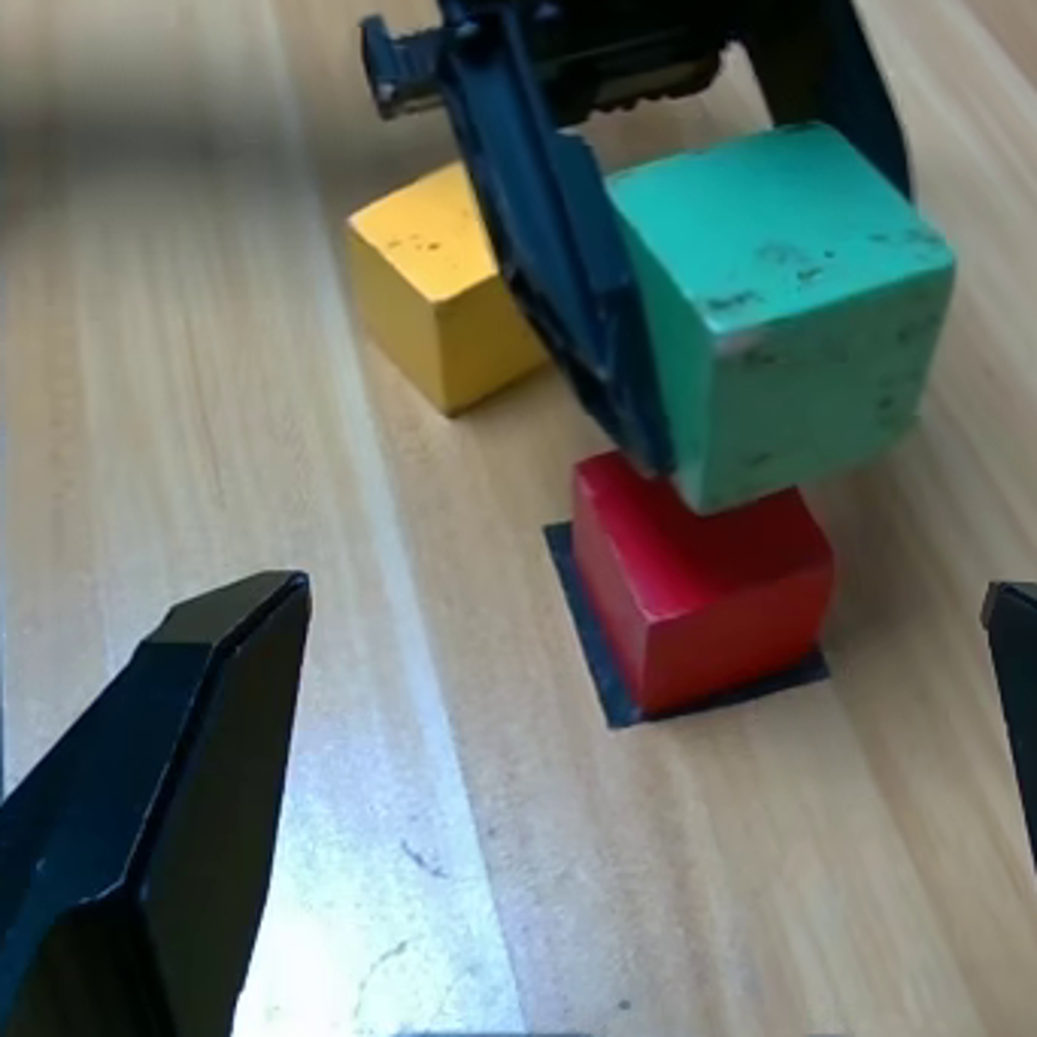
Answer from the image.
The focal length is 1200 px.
Prompt: the green block @ x=795, y=280 how wide
Response: 2 inches.

